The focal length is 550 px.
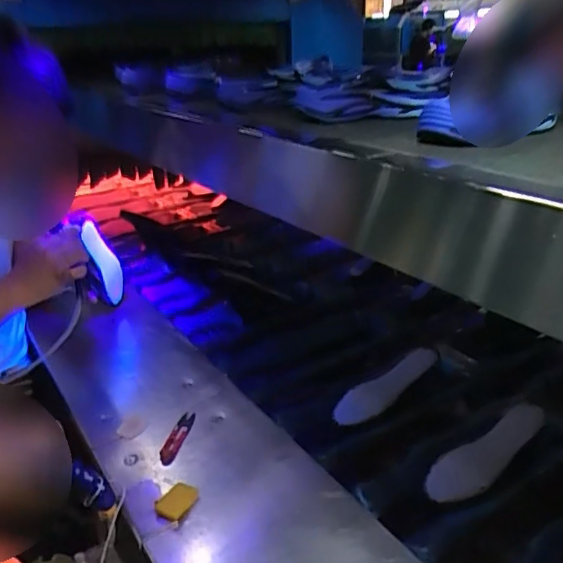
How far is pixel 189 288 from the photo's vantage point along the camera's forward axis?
1281mm

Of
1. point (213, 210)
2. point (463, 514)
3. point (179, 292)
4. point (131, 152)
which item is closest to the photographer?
point (463, 514)

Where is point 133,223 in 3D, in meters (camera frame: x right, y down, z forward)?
(-0.459, -0.179, 1.704)

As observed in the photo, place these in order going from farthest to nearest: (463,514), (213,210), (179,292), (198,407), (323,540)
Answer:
(213,210), (179,292), (198,407), (463,514), (323,540)

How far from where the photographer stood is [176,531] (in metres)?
0.652

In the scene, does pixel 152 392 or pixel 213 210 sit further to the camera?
pixel 213 210

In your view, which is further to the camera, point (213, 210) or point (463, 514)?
point (213, 210)

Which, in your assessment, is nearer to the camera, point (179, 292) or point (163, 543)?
point (163, 543)

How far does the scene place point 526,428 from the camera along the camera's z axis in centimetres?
76.5

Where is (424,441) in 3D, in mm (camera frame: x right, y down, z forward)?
(213, 239, 820)

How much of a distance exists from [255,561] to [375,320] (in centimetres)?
60.9

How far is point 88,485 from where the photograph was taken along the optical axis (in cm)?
65.8

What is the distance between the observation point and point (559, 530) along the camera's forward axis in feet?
2.162

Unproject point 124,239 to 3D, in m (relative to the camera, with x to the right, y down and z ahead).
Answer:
(-0.510, -0.135, 1.783)

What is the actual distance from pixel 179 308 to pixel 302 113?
611mm

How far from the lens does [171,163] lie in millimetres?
981

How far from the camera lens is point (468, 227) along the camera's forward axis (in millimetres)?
413

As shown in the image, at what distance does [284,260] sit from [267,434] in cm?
79.2

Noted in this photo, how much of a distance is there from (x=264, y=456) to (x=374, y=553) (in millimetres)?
205

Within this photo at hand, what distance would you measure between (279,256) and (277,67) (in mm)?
533

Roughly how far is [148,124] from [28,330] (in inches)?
19.75

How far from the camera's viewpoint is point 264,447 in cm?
76.9

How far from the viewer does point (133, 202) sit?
6.780ft
